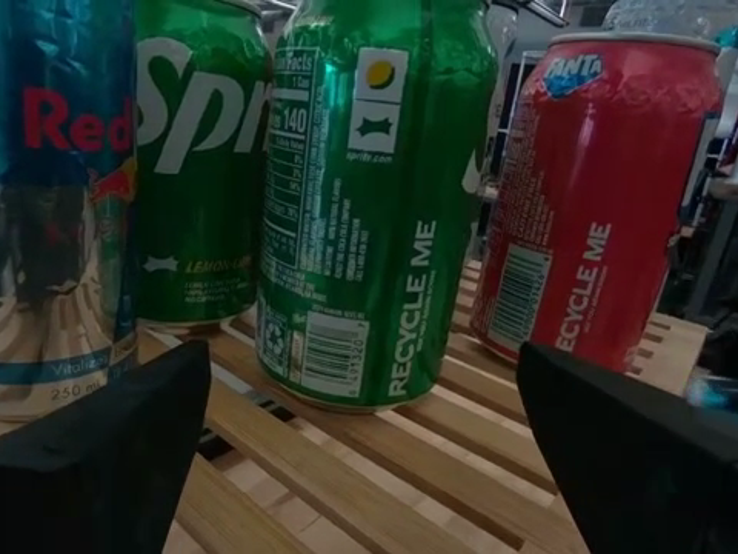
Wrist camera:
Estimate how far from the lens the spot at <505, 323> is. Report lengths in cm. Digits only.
19.7

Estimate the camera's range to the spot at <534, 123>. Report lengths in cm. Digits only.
18.1

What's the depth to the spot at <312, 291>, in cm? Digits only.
14.2

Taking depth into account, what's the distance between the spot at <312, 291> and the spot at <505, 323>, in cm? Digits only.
8.9

